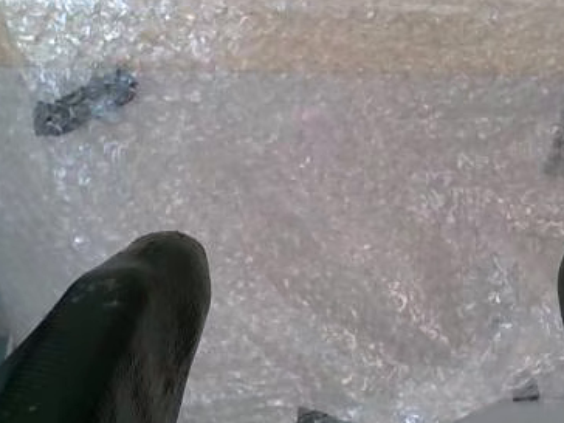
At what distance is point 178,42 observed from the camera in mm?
286

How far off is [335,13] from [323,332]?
0.552ft

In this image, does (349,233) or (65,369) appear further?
(349,233)

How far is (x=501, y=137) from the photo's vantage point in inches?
11.85

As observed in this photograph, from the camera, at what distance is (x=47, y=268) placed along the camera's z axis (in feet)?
1.122

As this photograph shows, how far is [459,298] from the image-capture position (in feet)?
1.092

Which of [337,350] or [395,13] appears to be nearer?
[395,13]

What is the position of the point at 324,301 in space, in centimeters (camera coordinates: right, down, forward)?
(2.3, 4.9, 33.9)

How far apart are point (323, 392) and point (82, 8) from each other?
232 mm

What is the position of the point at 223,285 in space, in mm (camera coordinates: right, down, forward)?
(-30, 40, 338)

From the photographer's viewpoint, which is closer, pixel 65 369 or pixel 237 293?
pixel 65 369

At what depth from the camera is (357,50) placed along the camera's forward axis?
28.4cm

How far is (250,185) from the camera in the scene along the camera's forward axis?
1.027 feet

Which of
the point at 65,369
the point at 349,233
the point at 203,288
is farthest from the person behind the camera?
the point at 349,233

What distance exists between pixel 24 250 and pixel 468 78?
0.241m

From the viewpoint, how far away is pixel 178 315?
92 millimetres

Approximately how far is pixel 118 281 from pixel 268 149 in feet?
0.751

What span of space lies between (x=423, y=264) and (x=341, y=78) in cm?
10.8

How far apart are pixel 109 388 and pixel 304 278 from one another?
0.892ft

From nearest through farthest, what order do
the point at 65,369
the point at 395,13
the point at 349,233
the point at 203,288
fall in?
the point at 65,369 → the point at 203,288 → the point at 395,13 → the point at 349,233

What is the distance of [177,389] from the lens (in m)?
0.094

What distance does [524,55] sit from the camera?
0.935 feet

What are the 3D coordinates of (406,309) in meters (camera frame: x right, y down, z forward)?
(0.068, 0.053, 0.337)
